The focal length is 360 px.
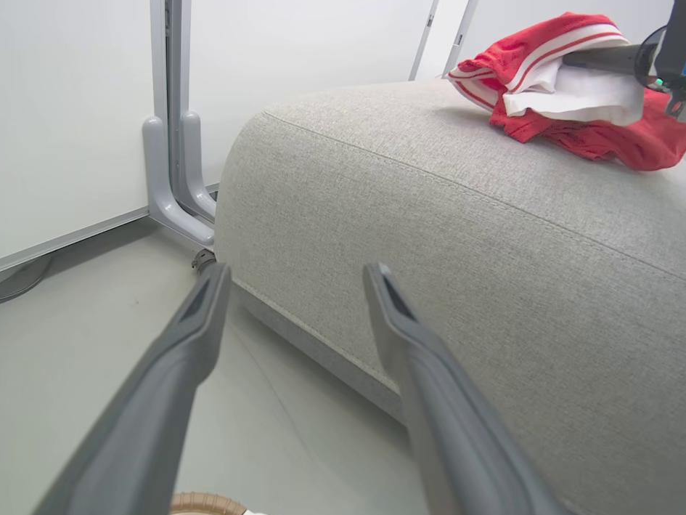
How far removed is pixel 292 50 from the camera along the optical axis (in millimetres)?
766

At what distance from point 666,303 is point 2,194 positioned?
686mm

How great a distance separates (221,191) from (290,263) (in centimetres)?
13.7

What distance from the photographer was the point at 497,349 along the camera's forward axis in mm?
301

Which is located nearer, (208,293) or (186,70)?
(208,293)

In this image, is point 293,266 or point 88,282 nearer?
point 293,266

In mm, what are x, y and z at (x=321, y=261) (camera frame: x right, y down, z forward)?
(-22, 4, 366)

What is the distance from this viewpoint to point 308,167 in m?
0.35

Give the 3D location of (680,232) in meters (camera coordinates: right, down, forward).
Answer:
(0.247, -0.018, 0.272)

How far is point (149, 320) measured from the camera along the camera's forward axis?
1.690ft

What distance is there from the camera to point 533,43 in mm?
332

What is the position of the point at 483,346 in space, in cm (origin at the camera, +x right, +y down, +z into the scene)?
(11.6, 7.4, 30.7)

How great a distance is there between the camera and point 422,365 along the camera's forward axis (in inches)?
2.79

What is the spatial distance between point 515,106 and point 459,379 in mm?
343

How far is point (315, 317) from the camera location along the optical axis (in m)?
0.40

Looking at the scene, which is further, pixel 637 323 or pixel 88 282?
pixel 88 282

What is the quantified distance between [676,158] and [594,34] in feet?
0.44

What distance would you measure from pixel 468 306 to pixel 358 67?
950 millimetres

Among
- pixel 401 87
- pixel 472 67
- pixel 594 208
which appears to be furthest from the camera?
pixel 401 87

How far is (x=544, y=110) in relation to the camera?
326 mm

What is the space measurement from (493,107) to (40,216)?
604 mm

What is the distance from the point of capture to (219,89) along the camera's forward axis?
0.65 m

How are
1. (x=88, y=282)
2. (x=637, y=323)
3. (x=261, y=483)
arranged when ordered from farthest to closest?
1. (x=88, y=282)
2. (x=261, y=483)
3. (x=637, y=323)
